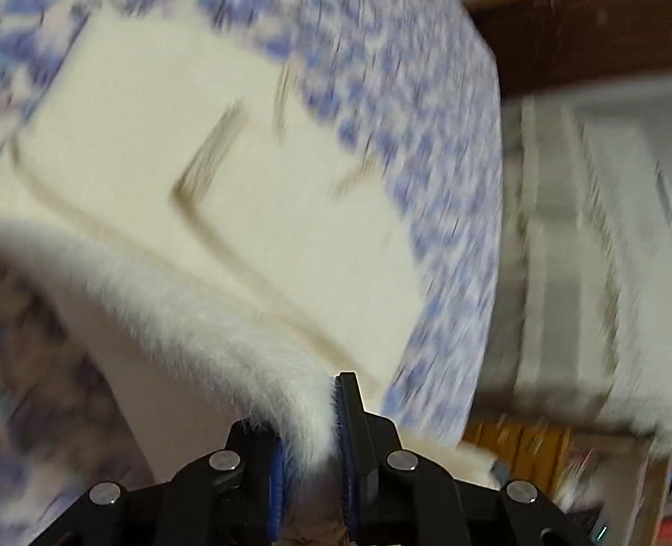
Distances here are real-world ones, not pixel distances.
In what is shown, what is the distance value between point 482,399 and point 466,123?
37.52 inches

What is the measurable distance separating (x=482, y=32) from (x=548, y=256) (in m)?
1.96

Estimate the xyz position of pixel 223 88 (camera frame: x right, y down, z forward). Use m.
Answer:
(-0.116, -0.199, 0.370)

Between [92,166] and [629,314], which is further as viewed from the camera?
[629,314]

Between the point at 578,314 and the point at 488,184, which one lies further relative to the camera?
the point at 578,314

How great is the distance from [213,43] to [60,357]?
35.5 cm

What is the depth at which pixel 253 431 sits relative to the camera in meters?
0.08

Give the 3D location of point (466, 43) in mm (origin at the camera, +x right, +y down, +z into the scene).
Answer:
(484, -823, 1167)

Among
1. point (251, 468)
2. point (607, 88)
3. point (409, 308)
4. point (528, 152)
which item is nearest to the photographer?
point (251, 468)

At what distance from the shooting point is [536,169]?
1557 mm

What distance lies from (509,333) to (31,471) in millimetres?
1392

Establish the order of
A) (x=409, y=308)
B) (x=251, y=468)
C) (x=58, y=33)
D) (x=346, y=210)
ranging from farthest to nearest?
(x=409, y=308)
(x=346, y=210)
(x=58, y=33)
(x=251, y=468)

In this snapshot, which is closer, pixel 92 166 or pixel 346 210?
pixel 92 166

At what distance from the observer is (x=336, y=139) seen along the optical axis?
0.52 metres

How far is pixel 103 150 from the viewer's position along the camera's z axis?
0.27 m

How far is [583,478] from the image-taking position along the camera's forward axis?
3.748 ft

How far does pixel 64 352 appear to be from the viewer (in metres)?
0.24

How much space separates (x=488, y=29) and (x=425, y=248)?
2.53 metres

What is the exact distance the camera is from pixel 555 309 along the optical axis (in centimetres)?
123.2

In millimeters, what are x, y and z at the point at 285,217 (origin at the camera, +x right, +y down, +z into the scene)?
(-56, -62, 427)

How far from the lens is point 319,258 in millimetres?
465

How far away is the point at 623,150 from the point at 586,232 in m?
0.69

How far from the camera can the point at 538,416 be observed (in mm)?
1238
